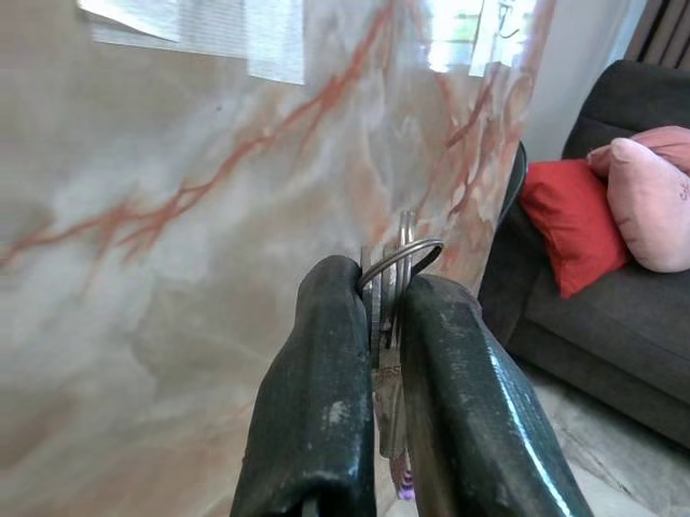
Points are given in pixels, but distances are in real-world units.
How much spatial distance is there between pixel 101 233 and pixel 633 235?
4.004ft

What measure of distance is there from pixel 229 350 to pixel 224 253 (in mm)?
52

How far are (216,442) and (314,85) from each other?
0.612ft

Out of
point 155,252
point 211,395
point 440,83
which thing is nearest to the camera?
point 155,252

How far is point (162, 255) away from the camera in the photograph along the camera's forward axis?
0.529ft

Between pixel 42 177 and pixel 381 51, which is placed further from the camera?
pixel 381 51

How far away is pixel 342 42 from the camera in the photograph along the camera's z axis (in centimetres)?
20.9

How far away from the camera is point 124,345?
0.16m

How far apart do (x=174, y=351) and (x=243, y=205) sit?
0.222ft

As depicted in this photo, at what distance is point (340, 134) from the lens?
0.760 feet

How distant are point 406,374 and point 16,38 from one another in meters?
0.12

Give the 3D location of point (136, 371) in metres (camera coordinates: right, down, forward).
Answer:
(-0.082, 0.044, 0.170)

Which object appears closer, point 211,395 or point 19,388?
point 19,388

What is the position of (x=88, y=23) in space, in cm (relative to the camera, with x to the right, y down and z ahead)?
(-7.1, -6.4, 11.8)

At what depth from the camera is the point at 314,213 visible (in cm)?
23.4

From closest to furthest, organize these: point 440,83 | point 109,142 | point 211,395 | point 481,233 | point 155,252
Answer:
point 109,142
point 155,252
point 211,395
point 440,83
point 481,233

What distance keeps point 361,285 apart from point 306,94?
0.14 metres

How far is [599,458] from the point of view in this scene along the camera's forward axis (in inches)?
44.84

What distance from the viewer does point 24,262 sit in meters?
0.12

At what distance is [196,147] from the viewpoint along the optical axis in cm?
15.9

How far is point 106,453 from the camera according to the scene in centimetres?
17.3

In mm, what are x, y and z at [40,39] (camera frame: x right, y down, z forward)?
(-78, -56, 110)

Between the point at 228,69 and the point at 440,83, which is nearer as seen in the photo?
the point at 228,69
